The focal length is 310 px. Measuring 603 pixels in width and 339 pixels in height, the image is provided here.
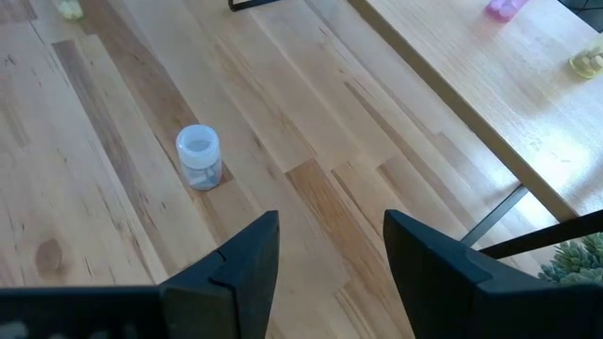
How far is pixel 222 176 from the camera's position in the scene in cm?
29.0

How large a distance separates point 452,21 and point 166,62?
0.286m

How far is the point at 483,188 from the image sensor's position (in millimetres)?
355

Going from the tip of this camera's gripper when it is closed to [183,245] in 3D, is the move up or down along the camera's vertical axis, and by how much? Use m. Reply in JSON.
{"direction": "down", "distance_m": 0.043}

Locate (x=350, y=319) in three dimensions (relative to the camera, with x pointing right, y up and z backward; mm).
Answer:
(36, -126, -259)

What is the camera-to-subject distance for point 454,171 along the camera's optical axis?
356 millimetres

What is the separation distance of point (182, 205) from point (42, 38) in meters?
0.241

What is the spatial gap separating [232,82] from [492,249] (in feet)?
0.968

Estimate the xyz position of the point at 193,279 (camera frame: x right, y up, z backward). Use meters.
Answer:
(-0.023, -0.021, -0.060)

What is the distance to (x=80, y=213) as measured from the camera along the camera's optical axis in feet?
0.814

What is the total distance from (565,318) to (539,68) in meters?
0.250

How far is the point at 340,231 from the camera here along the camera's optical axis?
0.960 feet

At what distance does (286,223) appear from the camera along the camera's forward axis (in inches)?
11.15

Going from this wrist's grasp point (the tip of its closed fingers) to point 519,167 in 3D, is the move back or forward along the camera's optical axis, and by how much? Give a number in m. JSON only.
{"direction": "forward", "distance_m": 0.072}

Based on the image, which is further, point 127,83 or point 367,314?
point 127,83

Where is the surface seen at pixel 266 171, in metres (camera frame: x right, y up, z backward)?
(-0.041, -0.001, -0.302)

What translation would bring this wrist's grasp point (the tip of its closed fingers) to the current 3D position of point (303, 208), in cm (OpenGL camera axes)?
(-1.4, -1.7, -18.5)

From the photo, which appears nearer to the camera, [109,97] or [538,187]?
[538,187]

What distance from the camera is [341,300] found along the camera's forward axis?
0.867 feet

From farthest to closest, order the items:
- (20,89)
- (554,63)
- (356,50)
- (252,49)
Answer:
1. (356,50)
2. (252,49)
3. (20,89)
4. (554,63)

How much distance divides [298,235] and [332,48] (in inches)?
10.07

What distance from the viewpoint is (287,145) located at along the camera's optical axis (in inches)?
12.63

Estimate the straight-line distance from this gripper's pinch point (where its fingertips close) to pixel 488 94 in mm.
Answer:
157

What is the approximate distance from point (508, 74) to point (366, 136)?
158 millimetres

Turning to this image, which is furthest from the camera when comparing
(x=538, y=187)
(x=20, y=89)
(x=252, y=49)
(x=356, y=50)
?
(x=356, y=50)

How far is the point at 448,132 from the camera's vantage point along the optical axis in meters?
0.382
